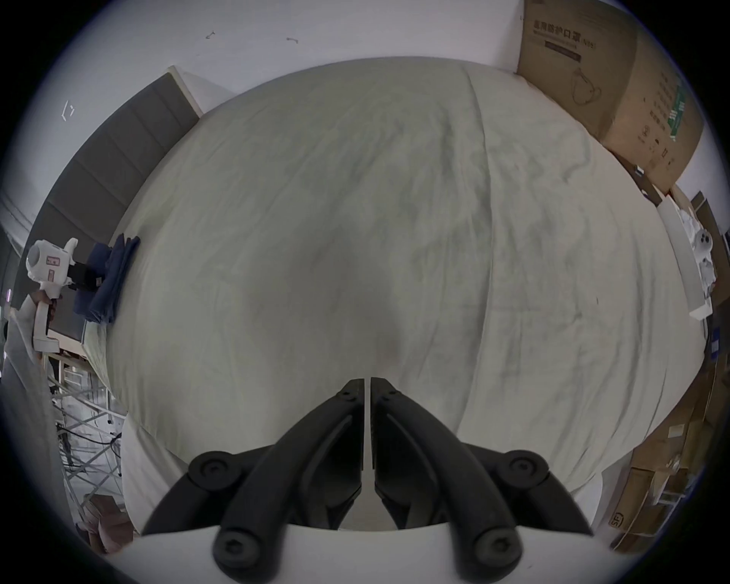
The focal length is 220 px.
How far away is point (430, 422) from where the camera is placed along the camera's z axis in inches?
2.65

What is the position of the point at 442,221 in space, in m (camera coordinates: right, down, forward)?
(0.067, -0.061, 0.173)

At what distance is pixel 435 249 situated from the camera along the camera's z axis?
0.541 ft

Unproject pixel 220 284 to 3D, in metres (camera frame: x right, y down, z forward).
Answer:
(-0.145, -0.008, 0.187)

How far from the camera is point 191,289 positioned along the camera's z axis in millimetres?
191

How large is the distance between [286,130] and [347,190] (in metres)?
0.221

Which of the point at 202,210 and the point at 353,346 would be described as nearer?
the point at 353,346

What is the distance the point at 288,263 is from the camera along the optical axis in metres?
0.181

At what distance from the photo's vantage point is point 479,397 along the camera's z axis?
123mm

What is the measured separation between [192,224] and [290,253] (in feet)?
0.632

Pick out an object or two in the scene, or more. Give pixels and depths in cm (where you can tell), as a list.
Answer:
- shirt (110, 276)
- bare sheet (354, 217): 18.7 cm

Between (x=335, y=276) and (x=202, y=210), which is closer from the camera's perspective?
(x=335, y=276)

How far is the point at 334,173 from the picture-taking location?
214 millimetres

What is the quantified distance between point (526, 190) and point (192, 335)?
387 millimetres

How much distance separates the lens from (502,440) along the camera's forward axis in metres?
0.109

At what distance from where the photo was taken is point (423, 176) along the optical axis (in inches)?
7.70

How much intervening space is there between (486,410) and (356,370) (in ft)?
0.314

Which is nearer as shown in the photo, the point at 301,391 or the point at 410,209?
the point at 301,391
